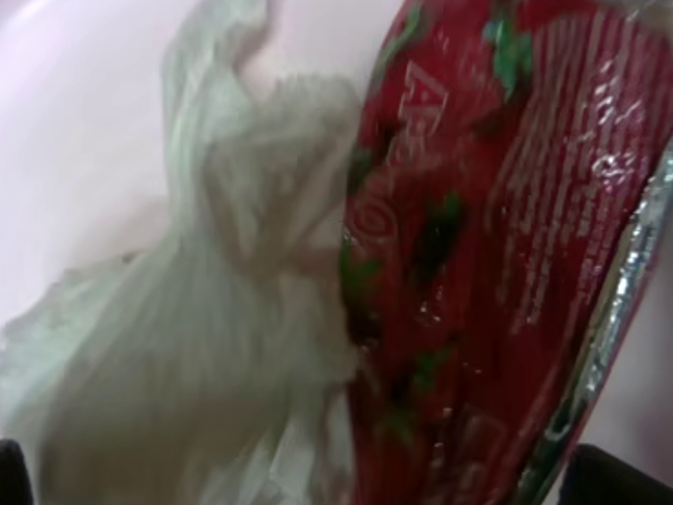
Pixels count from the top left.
Point column 312, row 234 and point column 652, row 0: which one is nearer to the camera?
point column 652, row 0
What's the depth to point column 502, row 432?
~9.5 cm
Could you estimate how far point column 298, row 442 is from the camera?
~11.3 cm
Let me know the depth of point column 602, row 429.
~12.7 cm
How much distance separates the camera from point column 232, row 4?
~12.3 cm
